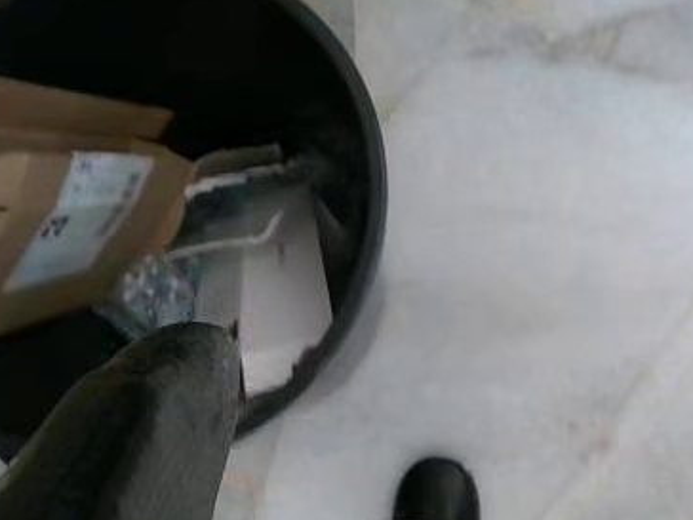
From the camera, how far is the point at (482, 260)?
A: 273 millimetres
B: 425 millimetres
C: 175 millimetres
D: 663 millimetres
D
In terms of distance to the camera, which is greater: the point at (574, 115) or the cardboard box located at (14, 221)?
A: the cardboard box located at (14, 221)
B: the point at (574, 115)
B
What's nearer the camera in this picture, the point at (391, 317) or the point at (162, 212)?
A: the point at (391, 317)
B: the point at (162, 212)
B
